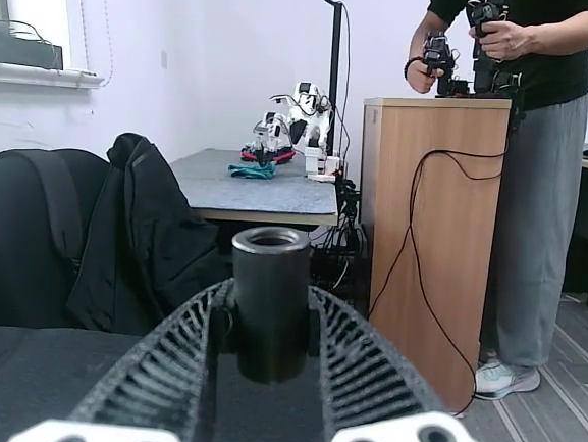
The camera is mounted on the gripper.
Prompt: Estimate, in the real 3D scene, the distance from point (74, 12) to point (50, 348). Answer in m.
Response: roughly 0.748 meters

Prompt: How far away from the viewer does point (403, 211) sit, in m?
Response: roughly 1.170 meters

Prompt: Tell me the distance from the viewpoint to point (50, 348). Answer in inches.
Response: roughly 16.3 inches

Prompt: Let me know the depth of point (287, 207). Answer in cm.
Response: roughly 88.2 centimeters

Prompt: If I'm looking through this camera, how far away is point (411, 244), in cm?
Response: roughly 119.5 centimeters

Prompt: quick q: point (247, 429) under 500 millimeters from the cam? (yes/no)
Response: yes

